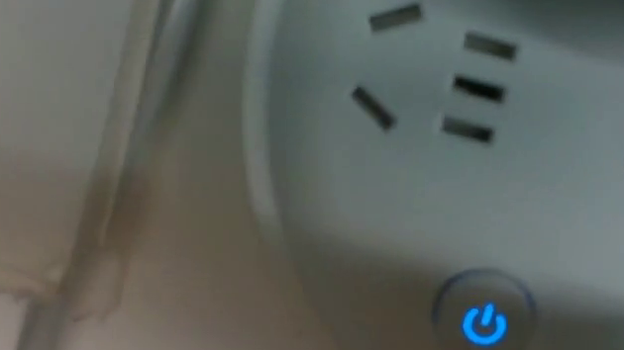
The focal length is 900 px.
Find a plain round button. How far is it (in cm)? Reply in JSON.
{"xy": [485, 306], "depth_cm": 13.5}
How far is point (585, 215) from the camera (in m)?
0.130
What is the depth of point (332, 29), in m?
0.127
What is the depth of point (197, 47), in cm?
15.4
